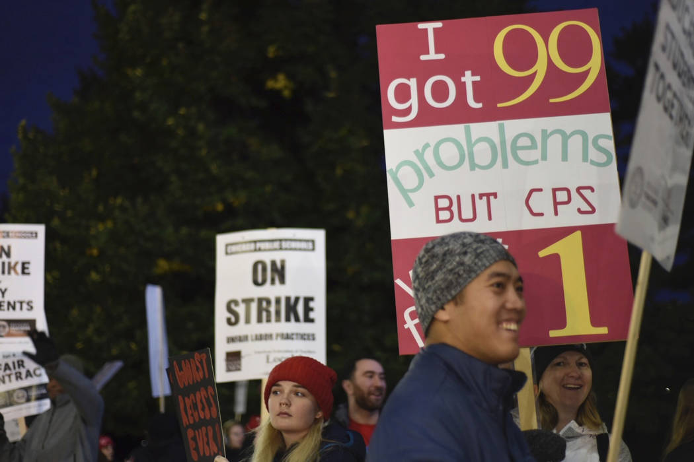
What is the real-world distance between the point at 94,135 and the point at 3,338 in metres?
11.2

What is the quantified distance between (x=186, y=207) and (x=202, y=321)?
7.10 ft

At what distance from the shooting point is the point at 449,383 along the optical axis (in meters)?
2.47

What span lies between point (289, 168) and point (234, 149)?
1.15 m

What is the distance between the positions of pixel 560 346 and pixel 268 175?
14461 mm

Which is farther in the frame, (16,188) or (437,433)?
(16,188)

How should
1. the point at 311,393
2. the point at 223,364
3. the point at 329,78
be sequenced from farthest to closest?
the point at 329,78
the point at 223,364
the point at 311,393

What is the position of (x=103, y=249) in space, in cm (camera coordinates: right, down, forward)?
(-435, 32, 1855)

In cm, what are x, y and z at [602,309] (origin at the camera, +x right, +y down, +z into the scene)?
(111, 34, 450)

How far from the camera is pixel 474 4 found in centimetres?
1970

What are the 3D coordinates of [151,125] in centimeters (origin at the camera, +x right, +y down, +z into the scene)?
(-369, -198, 1952)

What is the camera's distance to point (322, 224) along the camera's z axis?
745 inches

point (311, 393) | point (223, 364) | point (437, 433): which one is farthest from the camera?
point (223, 364)

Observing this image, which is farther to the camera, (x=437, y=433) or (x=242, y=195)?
(x=242, y=195)

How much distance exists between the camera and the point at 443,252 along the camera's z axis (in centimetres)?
262

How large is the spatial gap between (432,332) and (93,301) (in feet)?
55.0

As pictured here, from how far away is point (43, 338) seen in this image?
7.34 m

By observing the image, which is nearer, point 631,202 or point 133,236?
point 631,202

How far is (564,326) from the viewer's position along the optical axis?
4.46 m

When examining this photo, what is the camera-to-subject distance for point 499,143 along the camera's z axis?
185 inches

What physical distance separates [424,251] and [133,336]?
16.4m

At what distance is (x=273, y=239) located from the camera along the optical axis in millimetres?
9445

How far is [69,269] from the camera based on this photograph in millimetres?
19000
